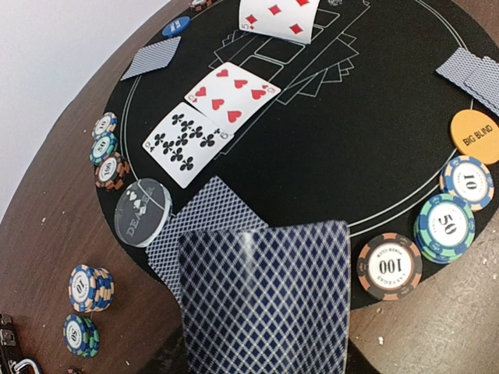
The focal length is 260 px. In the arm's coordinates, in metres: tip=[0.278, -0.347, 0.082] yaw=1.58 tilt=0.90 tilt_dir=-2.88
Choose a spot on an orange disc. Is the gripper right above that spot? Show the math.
Orange disc: at (473, 130)
Where the gripper would land: (259, 330)
Error right in the picture ≈ 0.152 m
Error up in the picture ≈ 0.116 m
Picture right, in the arm's axes = (cos(yaw), sin(yaw)) = (cos(1.58), sin(1.58)) = (-0.009, 1.000)
Picture up, in the arm's axes = (-sin(yaw), cos(yaw)) = (-1.000, -0.009)
Move = error right * picture right + error up * picture up = 0.152 * (-0.009, 1.000) + 0.116 * (-1.000, -0.009) = (-0.117, 0.151) m
Goal = tip + move = (0.278, -0.347) + (-0.117, 0.151) = (0.161, -0.196) m
Length of the move = sqrt((-0.117)^2 + 0.151^2) = 0.191 m
Lined up (within 0.02 m)? 0.191 >= 0.02, so no
